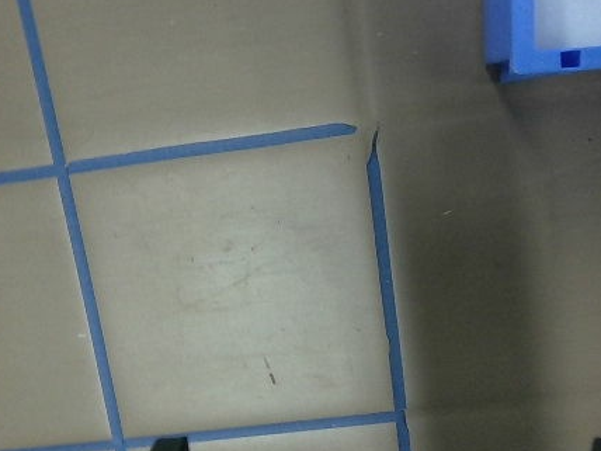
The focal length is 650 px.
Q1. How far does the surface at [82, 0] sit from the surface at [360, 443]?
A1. approx. 0.410 meters

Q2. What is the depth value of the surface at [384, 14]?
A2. approx. 0.475 meters

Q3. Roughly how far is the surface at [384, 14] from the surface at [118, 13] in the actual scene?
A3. approx. 0.196 meters

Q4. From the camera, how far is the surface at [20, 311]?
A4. approx. 0.541 meters

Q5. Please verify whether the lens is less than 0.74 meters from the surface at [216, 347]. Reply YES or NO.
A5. YES

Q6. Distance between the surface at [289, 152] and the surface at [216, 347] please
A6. approx. 0.171 meters

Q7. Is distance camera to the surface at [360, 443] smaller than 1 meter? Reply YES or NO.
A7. YES

